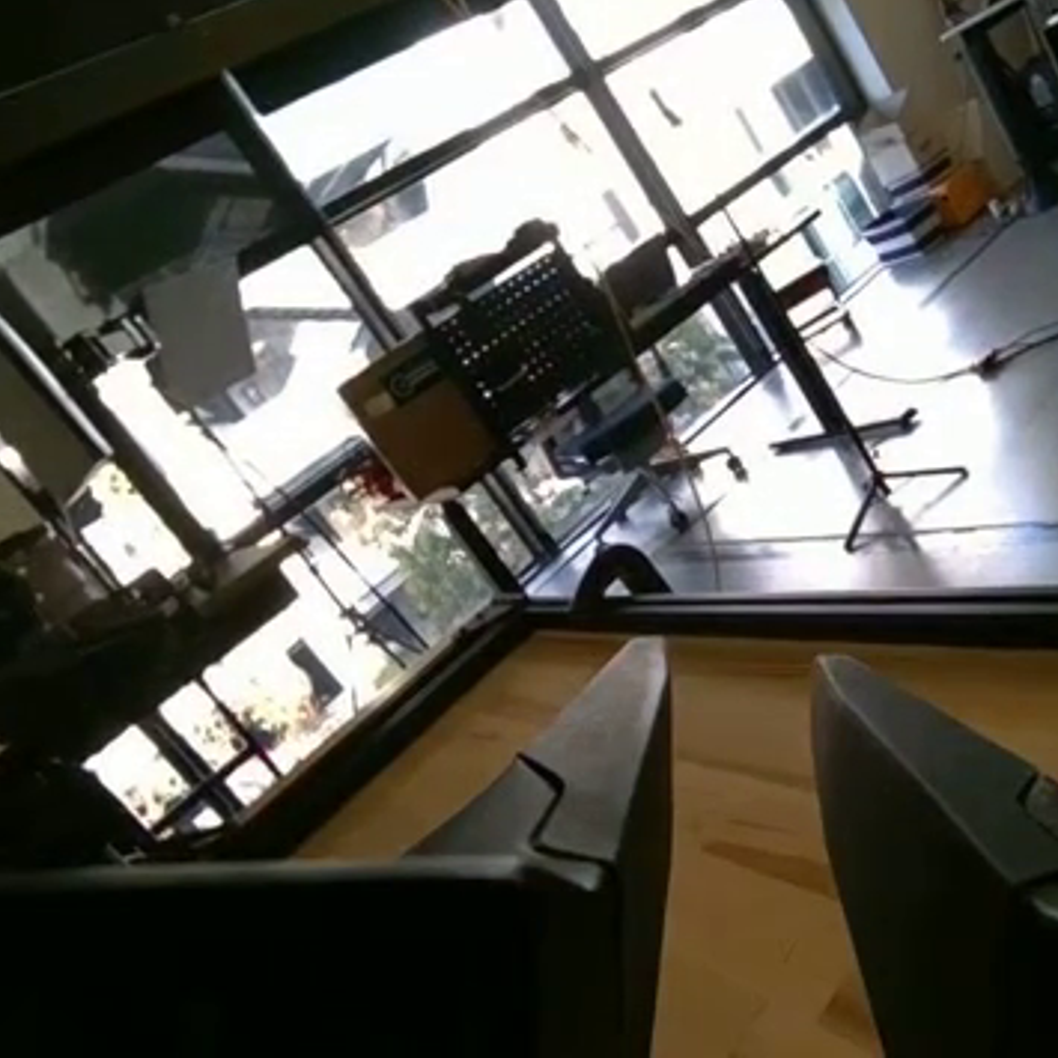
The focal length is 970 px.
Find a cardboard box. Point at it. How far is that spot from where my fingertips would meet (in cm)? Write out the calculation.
Where the fingertips would meet: pixel (768, 686), depth ≈ 10.9 cm
Cardboard box: pixel (421, 421), depth ≈ 250.5 cm
Ahead = object depth - fingertip depth = 250.5 - 10.9 = 239.6 cm
Right of the fingertips ≈ -66.6 cm
Down from the fingertips ≈ -27.7 cm
Total distance = √(ahead² + right² + down²) = √(239.6² + (-66.6)² + (-27.7)²) = 250.2 cm
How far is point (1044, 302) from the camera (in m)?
3.55
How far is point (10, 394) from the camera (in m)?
1.09
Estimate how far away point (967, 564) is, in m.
2.32
